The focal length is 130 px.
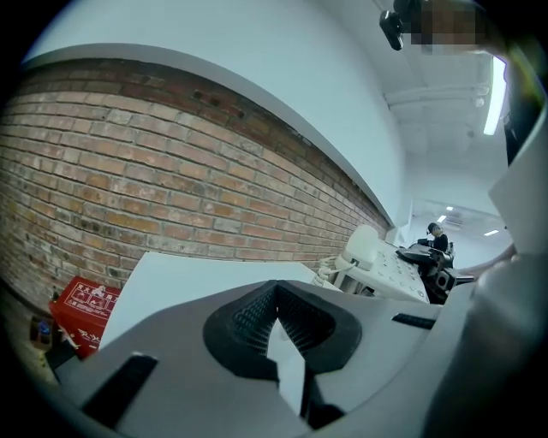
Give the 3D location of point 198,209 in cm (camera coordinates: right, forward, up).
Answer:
(-28.1, 43.7, 3.6)

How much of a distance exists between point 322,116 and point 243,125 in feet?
1.150

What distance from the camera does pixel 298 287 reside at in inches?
3.71

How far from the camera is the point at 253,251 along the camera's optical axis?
60.0 cm

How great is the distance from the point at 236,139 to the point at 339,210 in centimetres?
82.7

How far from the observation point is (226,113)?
40.0 cm

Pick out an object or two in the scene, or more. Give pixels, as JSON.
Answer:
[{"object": "person", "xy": [437, 236]}, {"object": "telephone", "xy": [377, 265]}]

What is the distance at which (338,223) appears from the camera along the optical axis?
94.2 centimetres

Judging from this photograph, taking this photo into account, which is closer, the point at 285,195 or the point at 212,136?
the point at 212,136

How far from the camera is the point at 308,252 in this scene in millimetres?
821

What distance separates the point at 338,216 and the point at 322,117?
0.679 meters

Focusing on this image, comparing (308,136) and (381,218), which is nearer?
(308,136)

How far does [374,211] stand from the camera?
137.1 centimetres

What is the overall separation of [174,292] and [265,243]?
17.08 inches

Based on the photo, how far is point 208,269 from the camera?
434 millimetres

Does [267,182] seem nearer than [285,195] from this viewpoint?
Yes

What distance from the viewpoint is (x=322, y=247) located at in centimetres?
89.3

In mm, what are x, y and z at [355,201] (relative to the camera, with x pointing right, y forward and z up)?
(718, 1026, 153)
